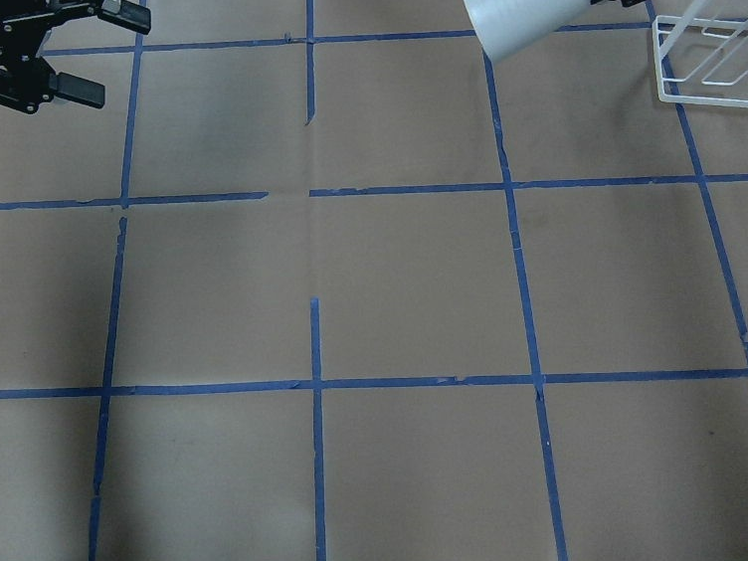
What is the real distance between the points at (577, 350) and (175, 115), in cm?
58.1
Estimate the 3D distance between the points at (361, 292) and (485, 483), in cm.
24.5
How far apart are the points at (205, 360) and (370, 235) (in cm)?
24.9
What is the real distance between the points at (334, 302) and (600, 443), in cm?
32.3
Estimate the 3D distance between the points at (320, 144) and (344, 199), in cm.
8.6
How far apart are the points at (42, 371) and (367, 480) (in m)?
0.389
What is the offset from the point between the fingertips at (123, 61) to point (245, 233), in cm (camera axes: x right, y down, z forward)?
6.9, 14.6, 33.0
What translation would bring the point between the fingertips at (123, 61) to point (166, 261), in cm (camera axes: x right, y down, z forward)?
-2.8, 18.0, 32.3
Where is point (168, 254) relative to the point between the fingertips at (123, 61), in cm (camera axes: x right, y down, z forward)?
-2.7, 17.2, 32.9
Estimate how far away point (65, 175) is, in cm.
91.3
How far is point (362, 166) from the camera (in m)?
0.898
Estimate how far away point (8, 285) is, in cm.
85.6
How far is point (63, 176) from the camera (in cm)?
91.3
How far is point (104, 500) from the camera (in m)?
0.745
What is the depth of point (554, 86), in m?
0.928
